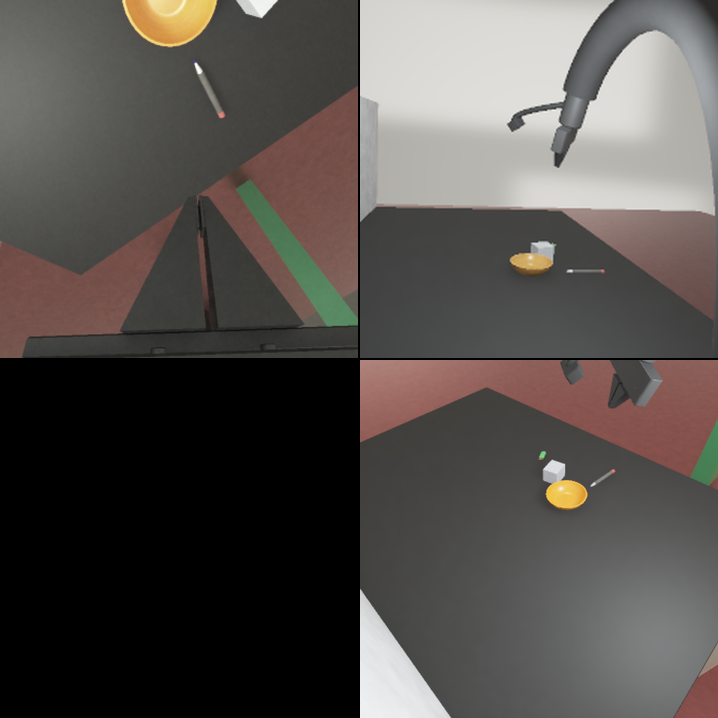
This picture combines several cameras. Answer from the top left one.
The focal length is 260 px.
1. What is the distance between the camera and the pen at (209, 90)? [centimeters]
40.8 cm.
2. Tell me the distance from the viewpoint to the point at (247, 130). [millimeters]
494 mm.
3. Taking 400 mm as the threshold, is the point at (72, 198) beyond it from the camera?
Yes.
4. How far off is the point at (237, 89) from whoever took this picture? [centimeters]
43.3 cm.
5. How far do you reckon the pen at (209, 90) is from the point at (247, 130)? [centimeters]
12.7 cm.
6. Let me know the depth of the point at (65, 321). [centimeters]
226.9 cm.
